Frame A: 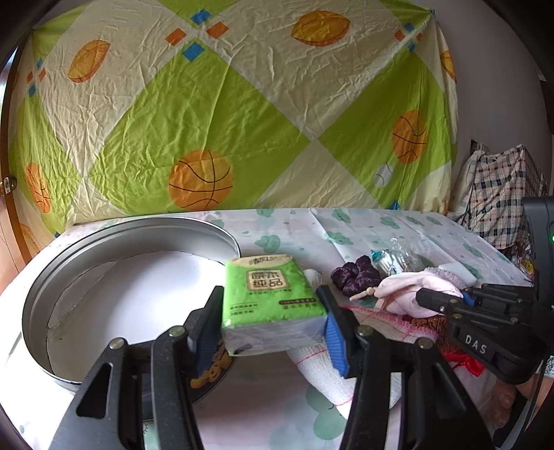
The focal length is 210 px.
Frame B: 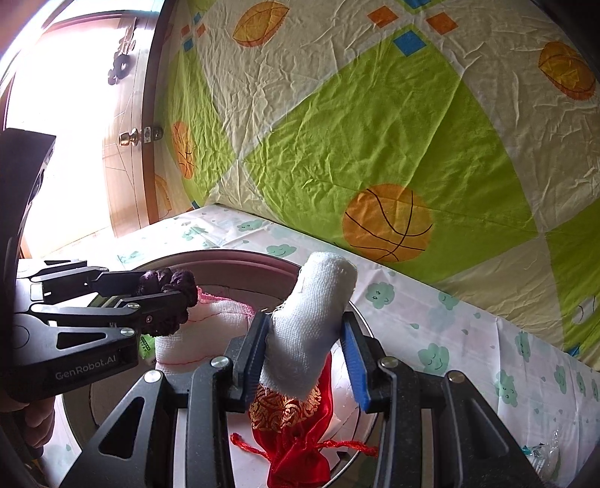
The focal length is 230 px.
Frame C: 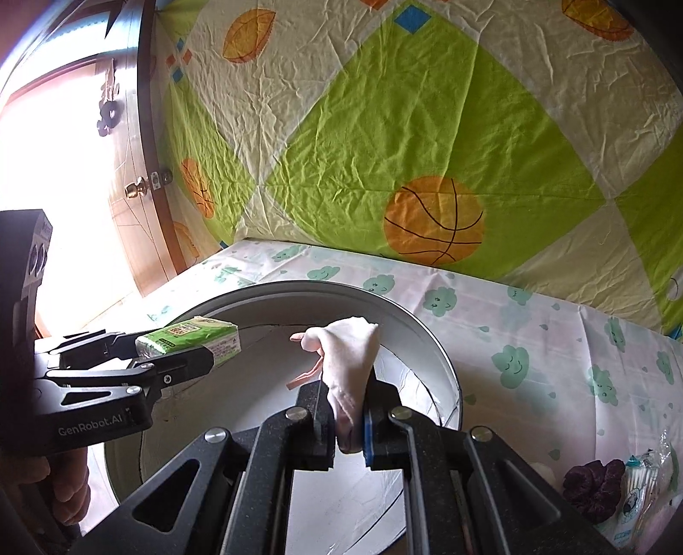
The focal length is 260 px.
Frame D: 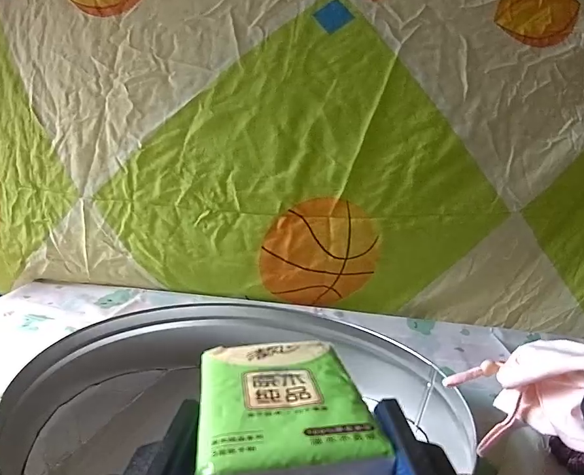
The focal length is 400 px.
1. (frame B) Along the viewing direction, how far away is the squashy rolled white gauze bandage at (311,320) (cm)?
About 10.2 cm.
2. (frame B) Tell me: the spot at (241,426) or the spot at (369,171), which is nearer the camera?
The spot at (241,426).
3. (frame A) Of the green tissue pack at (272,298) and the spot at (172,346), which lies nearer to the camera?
The spot at (172,346).
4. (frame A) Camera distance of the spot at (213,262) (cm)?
About 28.4 cm.
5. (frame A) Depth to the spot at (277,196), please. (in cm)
About 49.2 cm.
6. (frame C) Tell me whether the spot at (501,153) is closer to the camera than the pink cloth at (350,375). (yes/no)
No.
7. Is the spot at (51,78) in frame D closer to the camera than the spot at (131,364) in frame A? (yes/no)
No.
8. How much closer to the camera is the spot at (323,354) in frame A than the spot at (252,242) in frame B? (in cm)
28.9 cm.
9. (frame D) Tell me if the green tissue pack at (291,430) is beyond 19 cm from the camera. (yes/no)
No.
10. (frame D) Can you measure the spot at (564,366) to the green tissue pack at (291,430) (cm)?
About 12.6 cm.
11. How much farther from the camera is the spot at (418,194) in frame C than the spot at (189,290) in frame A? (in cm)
8.6 cm.
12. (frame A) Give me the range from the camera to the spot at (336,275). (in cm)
About 24.8 cm.
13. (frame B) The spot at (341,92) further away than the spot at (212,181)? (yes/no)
No.
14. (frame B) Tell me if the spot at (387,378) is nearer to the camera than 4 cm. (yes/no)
No.
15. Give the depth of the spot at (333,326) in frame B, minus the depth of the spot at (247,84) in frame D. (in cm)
-34.3 cm.
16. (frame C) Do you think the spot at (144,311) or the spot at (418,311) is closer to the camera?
The spot at (418,311).
